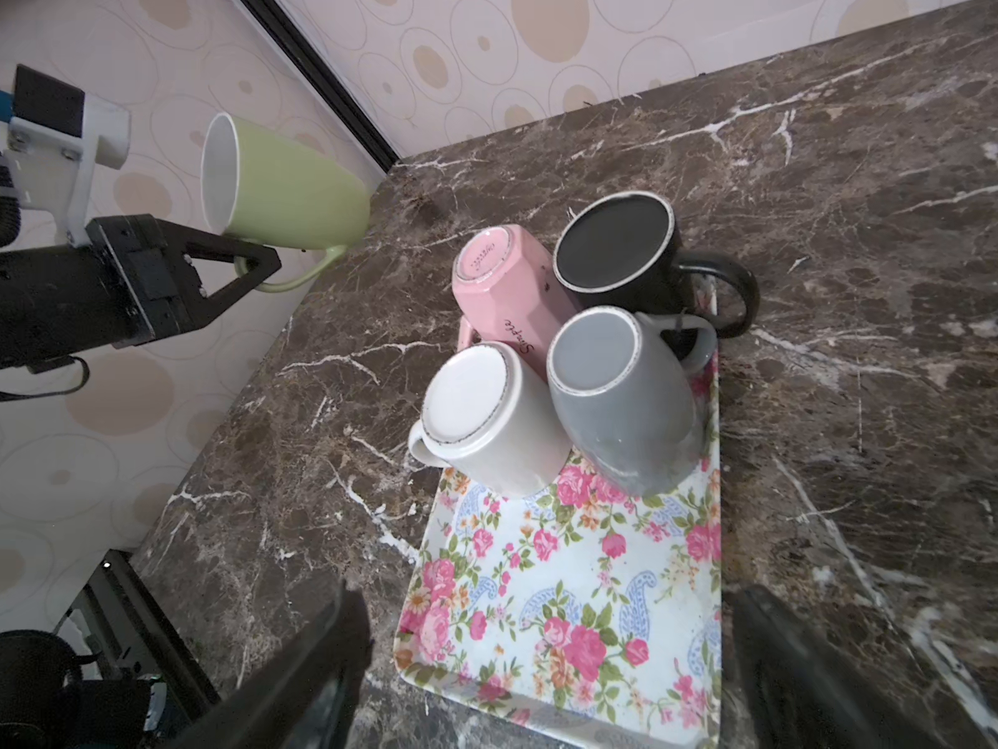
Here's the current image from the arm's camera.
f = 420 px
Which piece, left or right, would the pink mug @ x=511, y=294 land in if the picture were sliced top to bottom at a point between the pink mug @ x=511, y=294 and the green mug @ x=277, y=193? right
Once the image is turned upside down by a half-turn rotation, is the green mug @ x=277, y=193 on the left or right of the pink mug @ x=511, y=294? right
